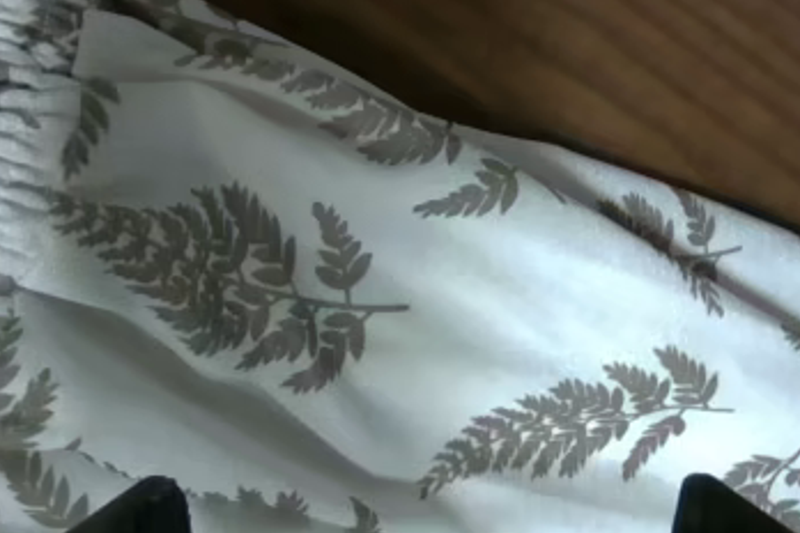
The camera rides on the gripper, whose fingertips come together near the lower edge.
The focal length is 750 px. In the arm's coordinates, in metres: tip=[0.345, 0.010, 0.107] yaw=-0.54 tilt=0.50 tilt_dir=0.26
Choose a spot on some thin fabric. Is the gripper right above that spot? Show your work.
Thin fabric: pixel (93, 251)
Where the gripper would land: (267, 337)
Error right in the picture ≈ -0.042 m
Error up in the picture ≈ 0.024 m
Picture right, in the arm's axes = (cos(yaw), sin(yaw)) = (cos(-0.54), sin(-0.54)) = (0.858, -0.514)
Picture up, in the arm's axes = (-sin(yaw), cos(yaw)) = (0.514, 0.858)
Move = error right × picture right + error up × picture up = -0.042 × (0.858, -0.514) + 0.024 × (0.514, 0.858) = (-0.024, 0.042) m
New position = tip + move = (0.345, 0.010) + (-0.024, 0.042) = (0.321, 0.052) m
Length of the move = √((-0.024)² + 0.042²) = 0.048 m
Lined up (within 0.02 m)? 0.048 ≥ 0.02, so no
